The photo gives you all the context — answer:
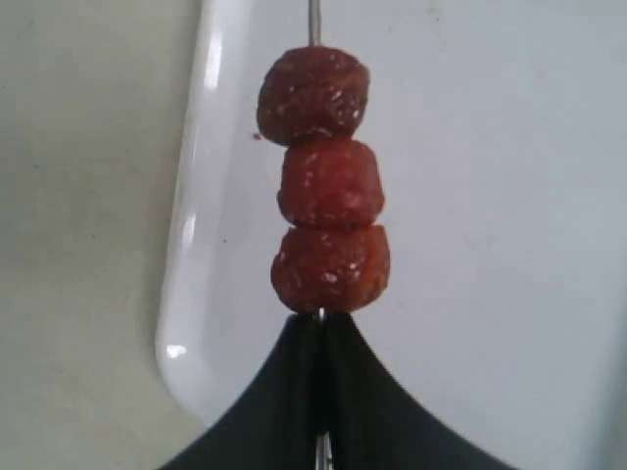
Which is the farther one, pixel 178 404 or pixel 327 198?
pixel 178 404

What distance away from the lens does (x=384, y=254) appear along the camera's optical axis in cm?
11.2

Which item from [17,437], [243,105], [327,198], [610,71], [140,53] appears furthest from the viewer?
[17,437]

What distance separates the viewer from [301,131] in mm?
108

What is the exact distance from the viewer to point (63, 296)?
256 mm

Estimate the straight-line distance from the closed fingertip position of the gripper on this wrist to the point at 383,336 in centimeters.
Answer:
6.9

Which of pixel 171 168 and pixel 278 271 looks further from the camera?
pixel 171 168

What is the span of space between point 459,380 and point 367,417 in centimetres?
11.2

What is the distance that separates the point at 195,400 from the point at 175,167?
0.104 m

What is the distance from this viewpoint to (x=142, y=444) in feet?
0.785

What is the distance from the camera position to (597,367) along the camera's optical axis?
0.155 m

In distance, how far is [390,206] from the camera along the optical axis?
17.9 centimetres

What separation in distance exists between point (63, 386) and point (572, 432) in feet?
0.791

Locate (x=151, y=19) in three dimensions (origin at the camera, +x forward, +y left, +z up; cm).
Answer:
(22.3, 7.3, 9.0)

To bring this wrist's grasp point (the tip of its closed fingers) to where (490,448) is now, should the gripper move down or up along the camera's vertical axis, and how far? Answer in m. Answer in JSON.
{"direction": "down", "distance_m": 0.048}

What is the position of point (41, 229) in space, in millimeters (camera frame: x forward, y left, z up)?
(260, 144, -8)

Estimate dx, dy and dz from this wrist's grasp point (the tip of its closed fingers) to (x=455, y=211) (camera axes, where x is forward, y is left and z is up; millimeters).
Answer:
(49, -49, 35)

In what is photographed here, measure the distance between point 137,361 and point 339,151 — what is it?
181 millimetres

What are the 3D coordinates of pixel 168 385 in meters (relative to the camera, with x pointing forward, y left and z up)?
(0.217, 0.064, -0.076)

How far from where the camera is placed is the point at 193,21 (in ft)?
0.700

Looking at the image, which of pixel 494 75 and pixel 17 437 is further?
pixel 17 437

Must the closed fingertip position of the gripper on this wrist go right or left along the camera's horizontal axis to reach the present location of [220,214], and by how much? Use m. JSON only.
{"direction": "left", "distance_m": 0.041}

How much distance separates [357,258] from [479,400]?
3.85 inches

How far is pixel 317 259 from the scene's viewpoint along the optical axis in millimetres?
106

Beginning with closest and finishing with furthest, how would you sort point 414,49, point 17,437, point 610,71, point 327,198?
point 327,198, point 610,71, point 414,49, point 17,437

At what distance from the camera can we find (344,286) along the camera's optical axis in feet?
0.345

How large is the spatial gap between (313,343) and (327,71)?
0.058m
